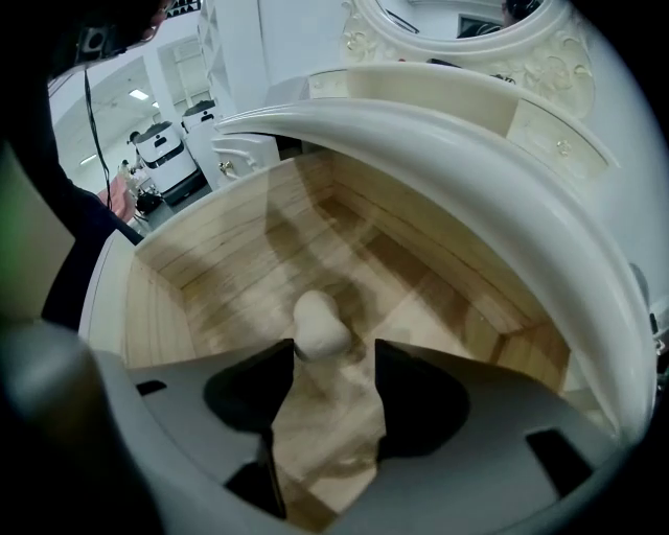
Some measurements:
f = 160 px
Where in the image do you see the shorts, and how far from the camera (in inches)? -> Not in this picture.
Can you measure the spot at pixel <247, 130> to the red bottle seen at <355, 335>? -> Not visible.
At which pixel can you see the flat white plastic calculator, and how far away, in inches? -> No flat white plastic calculator in view.
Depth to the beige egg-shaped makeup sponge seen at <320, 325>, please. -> 4.0 inches.
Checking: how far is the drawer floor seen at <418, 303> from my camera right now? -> 5.5 inches.
